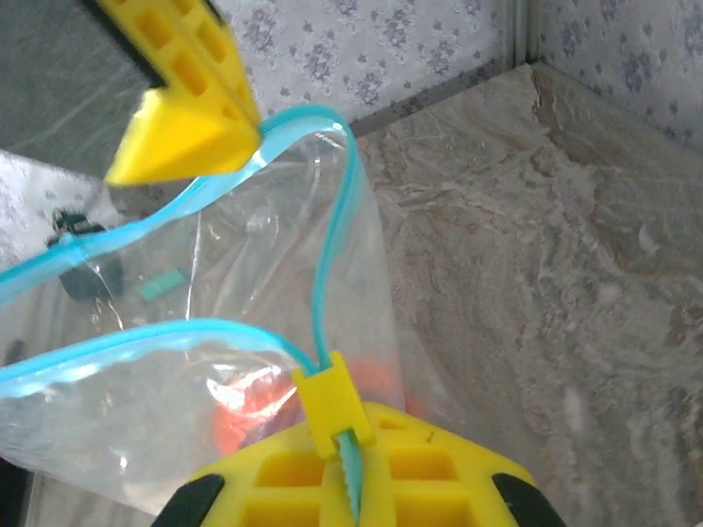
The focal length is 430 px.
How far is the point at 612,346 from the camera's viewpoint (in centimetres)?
33.6

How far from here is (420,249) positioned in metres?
0.45

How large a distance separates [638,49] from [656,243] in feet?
0.79

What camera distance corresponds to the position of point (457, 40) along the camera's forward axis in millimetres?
617

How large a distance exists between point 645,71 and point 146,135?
0.56 meters

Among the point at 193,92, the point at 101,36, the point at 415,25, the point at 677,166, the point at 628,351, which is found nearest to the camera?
the point at 101,36

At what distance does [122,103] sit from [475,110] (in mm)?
551

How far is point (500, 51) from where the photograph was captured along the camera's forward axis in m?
0.65

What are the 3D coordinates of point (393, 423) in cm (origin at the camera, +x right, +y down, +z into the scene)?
(0.8, 3.0, 8.1)

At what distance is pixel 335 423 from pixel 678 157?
0.52 meters

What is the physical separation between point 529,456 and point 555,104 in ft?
1.41

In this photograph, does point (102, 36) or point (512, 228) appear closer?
point (102, 36)

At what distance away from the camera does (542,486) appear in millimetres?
290

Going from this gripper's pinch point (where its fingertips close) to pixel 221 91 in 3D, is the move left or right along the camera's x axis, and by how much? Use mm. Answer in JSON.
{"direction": "left", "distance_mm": 37}

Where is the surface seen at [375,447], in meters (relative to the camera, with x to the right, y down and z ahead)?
(0.004, 0.030, 0.071)

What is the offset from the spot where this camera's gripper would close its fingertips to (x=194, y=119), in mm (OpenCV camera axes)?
(-40, -71, 11)

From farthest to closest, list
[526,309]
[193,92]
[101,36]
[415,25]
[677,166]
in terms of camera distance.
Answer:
[415,25], [677,166], [526,309], [193,92], [101,36]

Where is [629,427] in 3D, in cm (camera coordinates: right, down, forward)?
(19.5, 11.5, 29.8)

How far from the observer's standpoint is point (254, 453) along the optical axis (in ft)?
0.23

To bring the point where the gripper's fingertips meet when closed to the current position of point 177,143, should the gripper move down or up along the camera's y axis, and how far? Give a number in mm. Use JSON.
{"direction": "up", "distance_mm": 66}

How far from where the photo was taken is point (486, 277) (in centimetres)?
40.7

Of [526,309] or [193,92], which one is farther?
[526,309]

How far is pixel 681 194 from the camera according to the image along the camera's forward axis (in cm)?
40.5

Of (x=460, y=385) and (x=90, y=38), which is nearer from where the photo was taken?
(x=90, y=38)

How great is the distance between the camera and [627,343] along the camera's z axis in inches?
13.17

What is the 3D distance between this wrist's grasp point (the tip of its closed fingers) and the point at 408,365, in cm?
28.7

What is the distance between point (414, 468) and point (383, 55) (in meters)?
0.62
